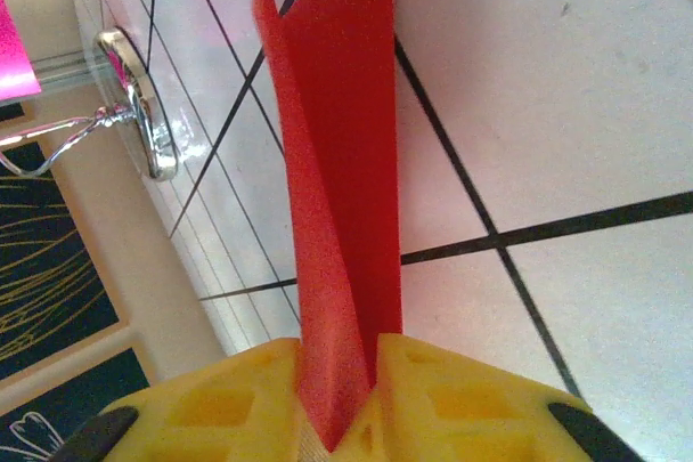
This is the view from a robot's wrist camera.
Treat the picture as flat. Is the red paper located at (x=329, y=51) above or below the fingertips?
The red paper located at (x=329, y=51) appears above the fingertips in the picture.

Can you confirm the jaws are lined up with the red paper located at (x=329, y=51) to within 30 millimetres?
no

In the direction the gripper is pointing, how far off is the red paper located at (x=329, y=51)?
About 7.9 centimetres, forward only.

